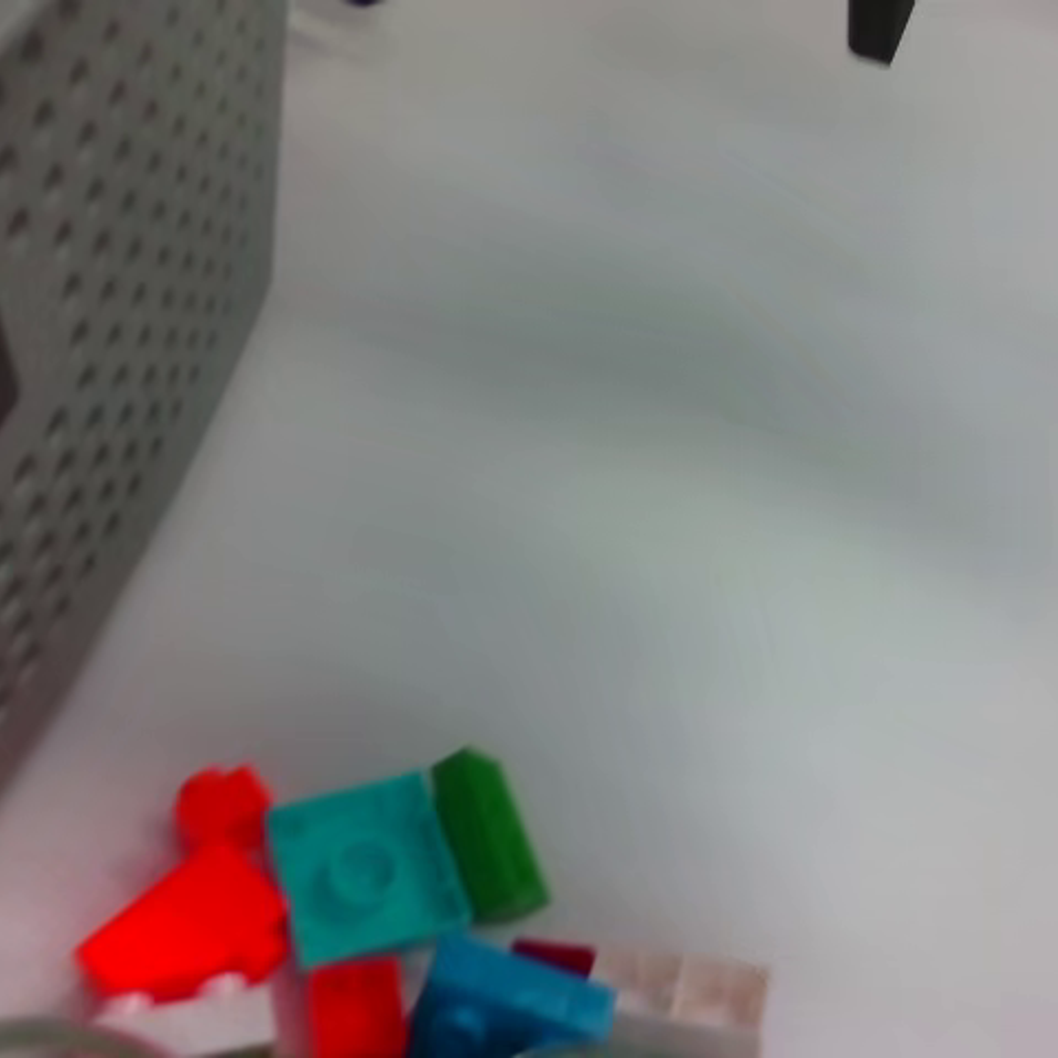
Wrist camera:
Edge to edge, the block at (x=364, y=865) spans 31 millimetres.
